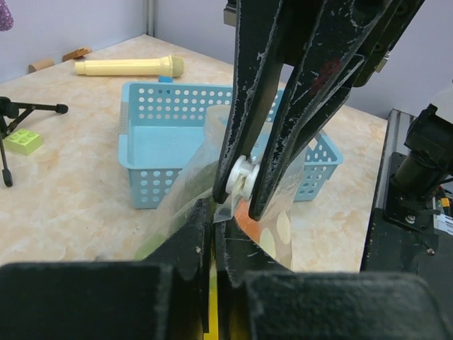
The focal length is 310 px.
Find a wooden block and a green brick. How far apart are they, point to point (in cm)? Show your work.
Wooden block: pixel (45, 63), depth ≈ 68.8 cm
Green brick: pixel (23, 142), depth ≈ 44.7 cm
Difference across the image ≈ 22.4 cm
Depth difference = 68.8 - 44.7 = 24.1 cm
Straight-line distance = sqrt(difference across the image^2 + depth difference^2) = sqrt(22.4^2 + 24.1^2) = 32.9 cm
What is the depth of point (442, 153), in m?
0.41
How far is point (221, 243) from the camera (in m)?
0.09
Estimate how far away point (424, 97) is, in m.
0.71
